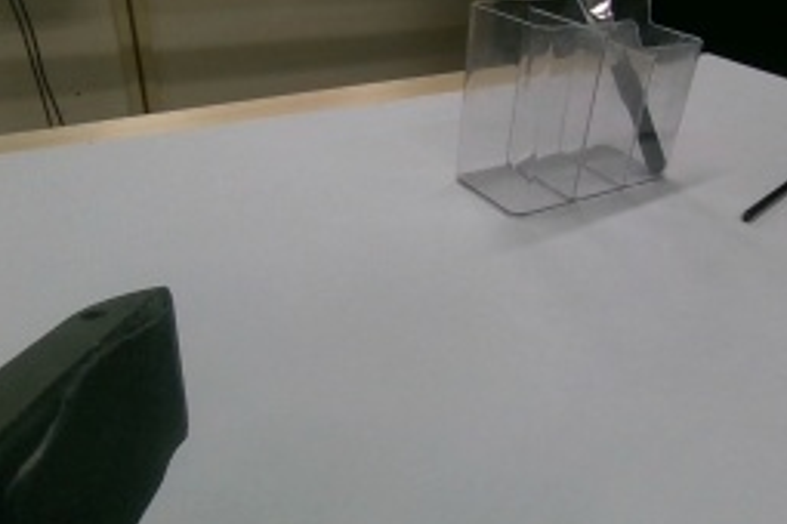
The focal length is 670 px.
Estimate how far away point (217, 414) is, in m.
0.225
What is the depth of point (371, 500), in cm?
20.0
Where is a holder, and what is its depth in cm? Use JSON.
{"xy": [575, 84], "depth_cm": 33.5}
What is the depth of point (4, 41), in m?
1.225
